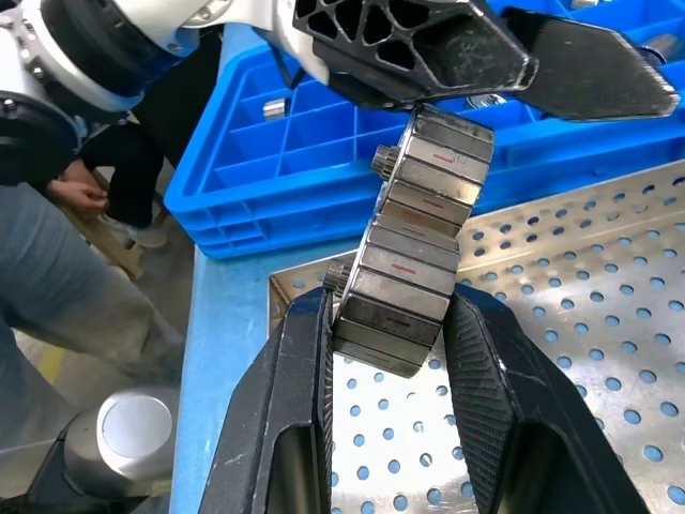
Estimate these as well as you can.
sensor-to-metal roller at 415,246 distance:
9 centimeters
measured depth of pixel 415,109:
11 centimeters
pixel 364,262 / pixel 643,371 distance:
18 centimeters
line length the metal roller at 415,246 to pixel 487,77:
5 centimeters
